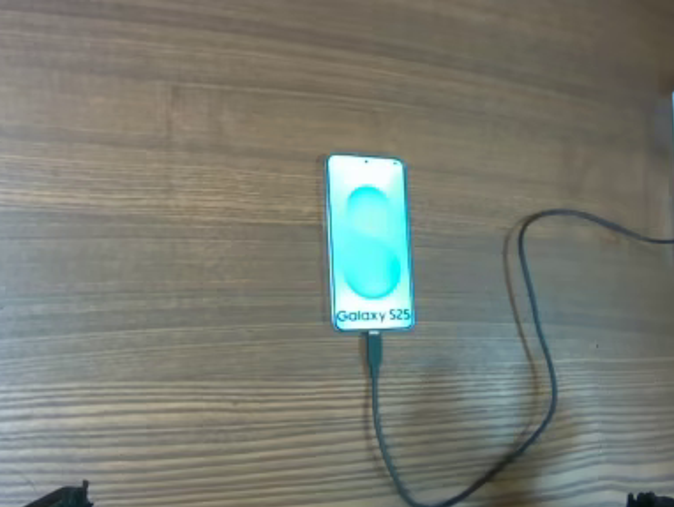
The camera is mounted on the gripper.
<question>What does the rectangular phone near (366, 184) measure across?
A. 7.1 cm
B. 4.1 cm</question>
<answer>A.</answer>
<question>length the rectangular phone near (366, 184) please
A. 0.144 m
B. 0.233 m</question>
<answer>A.</answer>
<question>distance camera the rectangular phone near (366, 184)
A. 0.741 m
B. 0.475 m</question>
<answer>B.</answer>
